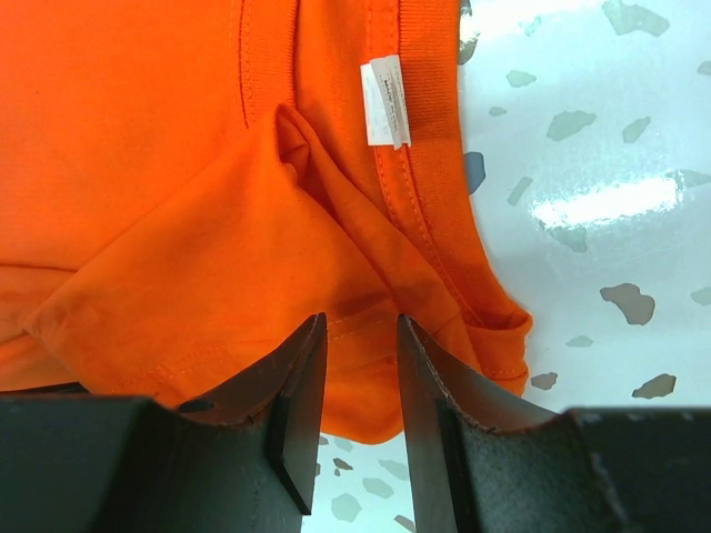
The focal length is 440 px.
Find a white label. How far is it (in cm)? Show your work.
Location: (383, 89)
Edge pixels: (379, 58), (390, 145)
Apparent size = √((390 − 379)² + (145 − 58)²) = 88 px
Actual size ≈ 2.6 cm
Depth = focal length × actual size / apparent size = 440 × 2.6 / 88 = 13.0 cm
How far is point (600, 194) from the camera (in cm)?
14.1
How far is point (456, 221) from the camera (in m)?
0.154
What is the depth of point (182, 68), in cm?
16.0
